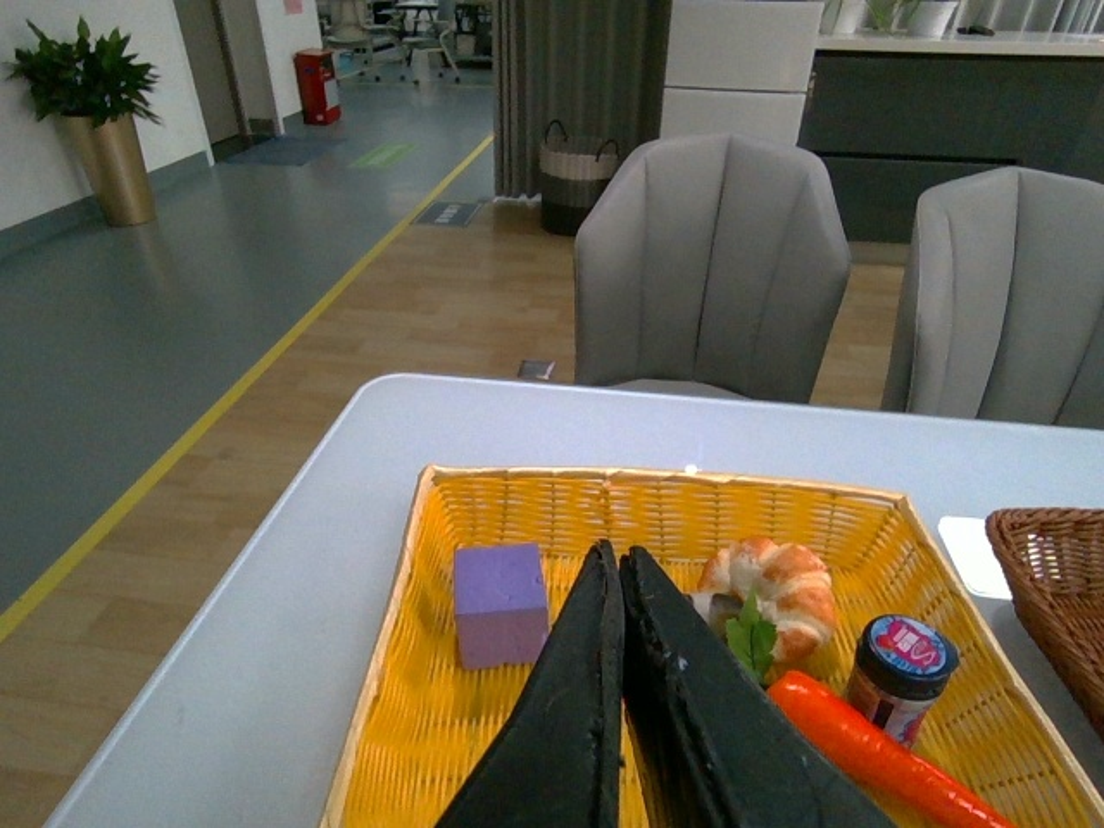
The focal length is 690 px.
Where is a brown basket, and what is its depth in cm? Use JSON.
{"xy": [1047, 551], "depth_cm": 52.2}
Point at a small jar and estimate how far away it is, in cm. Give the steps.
Position in the image: (906, 663)
Edge pixels: (870, 720), (924, 623)
Span in pixels = √((924 − 870)² + (720 − 623)²) = 111 px
Physical span ≈ 6.4 cm
Depth = focal length × physical span ÷ span in pixels = 690 × 6.4 ÷ 111 = 39.8 cm
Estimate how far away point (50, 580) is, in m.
1.52
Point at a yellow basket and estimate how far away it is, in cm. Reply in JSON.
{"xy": [426, 720], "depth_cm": 43.0}
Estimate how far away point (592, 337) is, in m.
1.13
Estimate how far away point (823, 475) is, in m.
0.68
